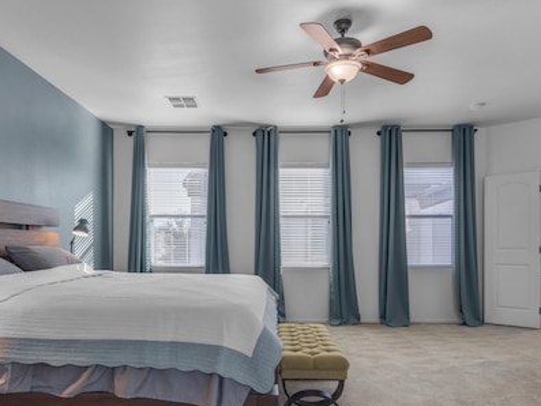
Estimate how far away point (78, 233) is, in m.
3.803
